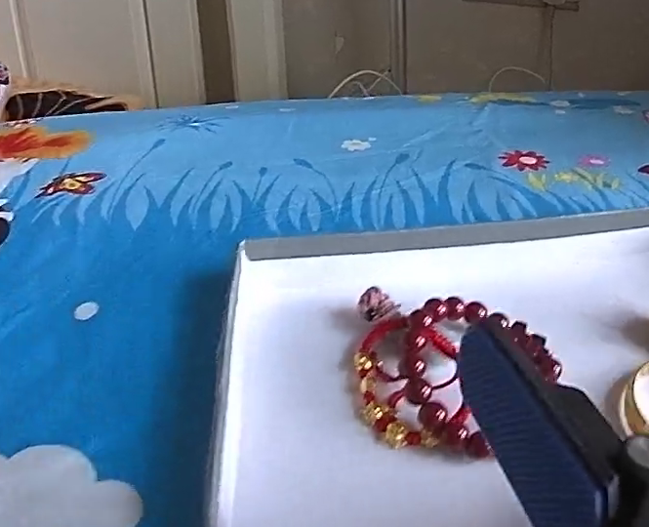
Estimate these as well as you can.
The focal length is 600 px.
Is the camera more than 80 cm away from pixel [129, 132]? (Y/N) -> N.
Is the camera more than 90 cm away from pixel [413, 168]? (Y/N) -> N.
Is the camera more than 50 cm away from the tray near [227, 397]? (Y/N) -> N.
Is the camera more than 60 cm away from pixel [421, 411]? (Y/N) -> N.
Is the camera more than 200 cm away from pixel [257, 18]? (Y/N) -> N.
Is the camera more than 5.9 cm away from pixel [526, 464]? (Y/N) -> Y.
